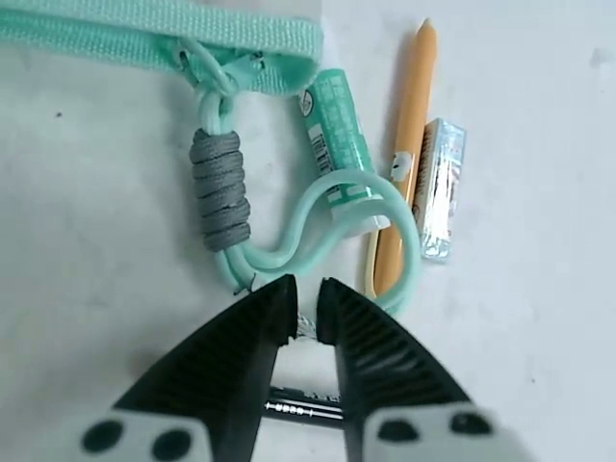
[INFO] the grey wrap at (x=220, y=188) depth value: 5.0in
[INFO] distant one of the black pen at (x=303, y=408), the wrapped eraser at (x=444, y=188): the wrapped eraser
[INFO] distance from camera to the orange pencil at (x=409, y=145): 6.9in
